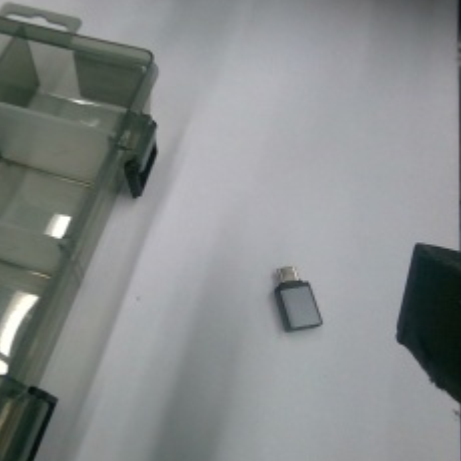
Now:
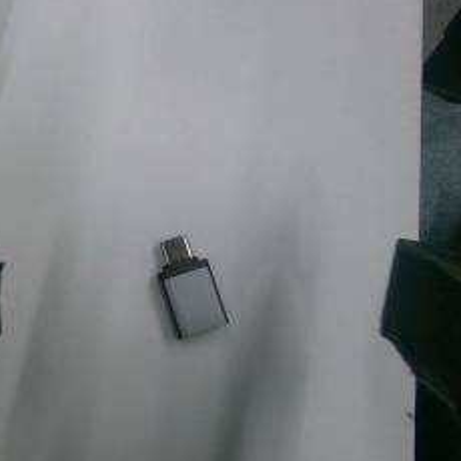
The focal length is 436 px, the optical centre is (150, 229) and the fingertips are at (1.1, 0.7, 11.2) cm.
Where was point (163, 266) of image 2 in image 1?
[279, 283]
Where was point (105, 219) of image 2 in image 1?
[242, 252]
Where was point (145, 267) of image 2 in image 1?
[266, 284]
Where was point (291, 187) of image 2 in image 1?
[366, 245]
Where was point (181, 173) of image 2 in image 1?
[291, 229]
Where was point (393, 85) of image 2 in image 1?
[438, 189]
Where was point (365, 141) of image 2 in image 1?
[418, 222]
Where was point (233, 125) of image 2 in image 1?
[326, 204]
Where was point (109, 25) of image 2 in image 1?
[247, 139]
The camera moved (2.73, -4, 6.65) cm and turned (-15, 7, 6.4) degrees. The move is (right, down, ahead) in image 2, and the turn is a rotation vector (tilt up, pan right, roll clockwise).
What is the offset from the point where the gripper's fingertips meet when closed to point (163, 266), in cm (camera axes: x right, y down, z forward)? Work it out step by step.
Same point in image 1: (279, 283)
Lens distortion: small
Without the rotation = (279, 283) rotated by (15, -7, -6.4) degrees = (222, 157)
Disparity in y = 157 - 266 = -109 px
Pixels from centre = 157 - 229 = -72 px
Depth = (focal length * move down - pixels from centre * move ahead) / disparity = (436 * (-4) - (-72) * 6.65) / (-109) = (-1744 - (-478.8)) / (-109) = -1265.2 / (-109) = 11.6 cm
Right of the camera = (x - centre x) * depth / focal length = (163 - 150) * 11.6 / 436 = 0.3 cm
Down from the camera = (y - centre y) * depth / focal length = (266 - 229) * 11.6 / 436 = 1.0 cm
Offset = (right, down, depth) - fingertips = (0.3, 1.0, 11.6) - (1.1, 0.7, 11.2) = (-0.8, 0.3, 0.4) cm
Between the fingers? yes
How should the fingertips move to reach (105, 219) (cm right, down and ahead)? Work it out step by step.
Same point in image 1: (242, 252)
Lens distortion: small
Without the rotation = (242, 252) rotated by (15, -7, -6.4) degrees = (184, 130)
Disparity in y = 130 - 219 = -89 px
Pixels from centre = 130 - 229 = -99 px
Depth = (focal length * move down - pixels from centre * move ahead) / disparity = (436 * (-4) - (-99) * 6.65) / (-89) = (-1744 - (-658.35)) / (-89) = -1085.65 / (-89) = 12.2 cm
Right of the camera = (x - centre x) * depth / focal length = (105 - 150) * 12.2 / 436 = -1.3 cm
Down from the camera = (y - centre y) * depth / focal length = (219 - 229) * 12.2 / 436 = -0.3 cm
Offset = (right, down, depth) - fingertips = (-1.3, -0.3, 12.2) - (1.1, 0.7, 11.2) = (-2.4, -1.0, 1.0) cm
Between the fingers? maybe
